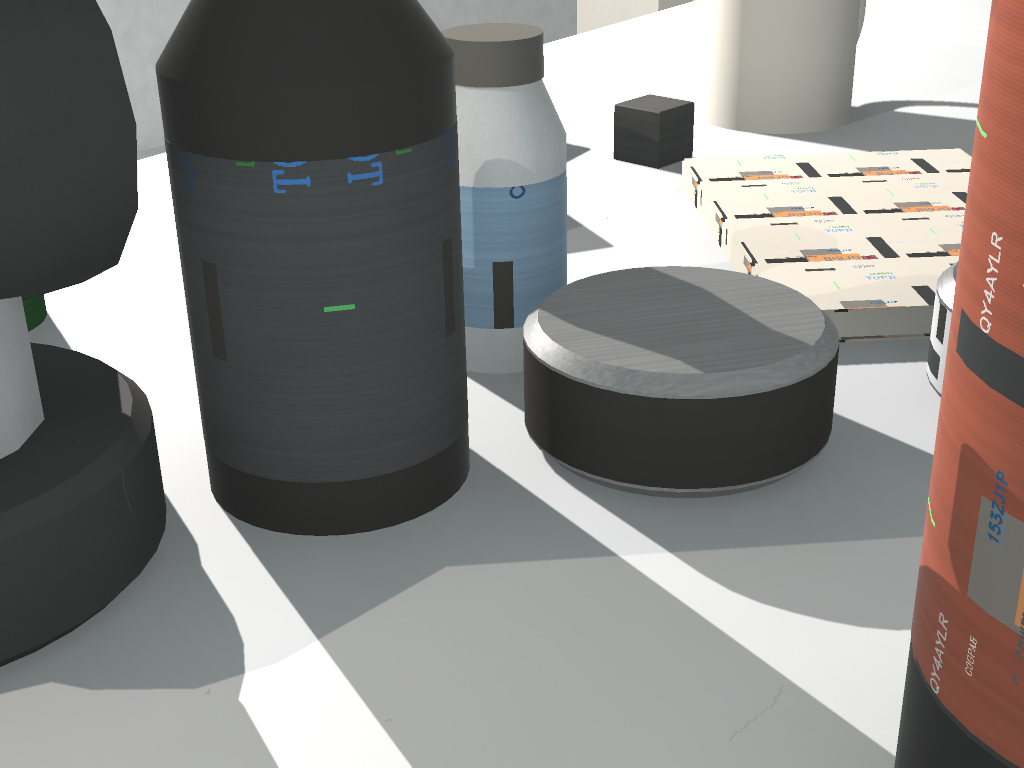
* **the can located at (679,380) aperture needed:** 8.1 centimeters.
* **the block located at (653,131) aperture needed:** 3.6 centimeters.
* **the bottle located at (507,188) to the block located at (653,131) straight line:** 23.9 centimeters.
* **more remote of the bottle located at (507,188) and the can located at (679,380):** The bottle.
